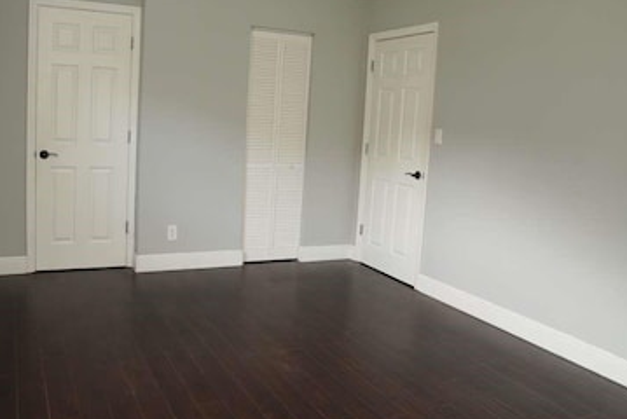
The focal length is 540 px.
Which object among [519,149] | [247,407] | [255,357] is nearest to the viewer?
[247,407]

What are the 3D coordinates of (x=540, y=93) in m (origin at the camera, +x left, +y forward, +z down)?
(-1.44, 3.66, -0.76)

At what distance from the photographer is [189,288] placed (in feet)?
13.6

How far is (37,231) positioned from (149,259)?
0.92m

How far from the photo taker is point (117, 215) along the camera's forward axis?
4.44 m

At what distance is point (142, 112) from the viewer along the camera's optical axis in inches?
168

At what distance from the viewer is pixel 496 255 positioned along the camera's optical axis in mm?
3970

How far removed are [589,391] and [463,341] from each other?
0.72 meters

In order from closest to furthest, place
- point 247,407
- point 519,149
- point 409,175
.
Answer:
point 247,407
point 519,149
point 409,175

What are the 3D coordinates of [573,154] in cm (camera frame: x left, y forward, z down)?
(-154, 348, -34)

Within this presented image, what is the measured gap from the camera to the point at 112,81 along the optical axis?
166 inches

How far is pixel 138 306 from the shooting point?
12.1ft

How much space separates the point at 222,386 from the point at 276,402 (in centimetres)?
30

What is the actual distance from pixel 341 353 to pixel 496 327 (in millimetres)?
1269

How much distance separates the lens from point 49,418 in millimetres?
2319

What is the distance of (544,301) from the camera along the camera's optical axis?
369 cm

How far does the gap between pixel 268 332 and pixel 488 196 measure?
5.97 feet

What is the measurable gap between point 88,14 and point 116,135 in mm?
984

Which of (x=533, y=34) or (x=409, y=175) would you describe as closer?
(x=533, y=34)

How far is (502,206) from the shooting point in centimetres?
392

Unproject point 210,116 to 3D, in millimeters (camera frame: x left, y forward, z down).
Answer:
(891, 4535, -802)

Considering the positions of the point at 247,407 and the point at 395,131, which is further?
the point at 395,131

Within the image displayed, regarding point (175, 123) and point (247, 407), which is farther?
point (175, 123)
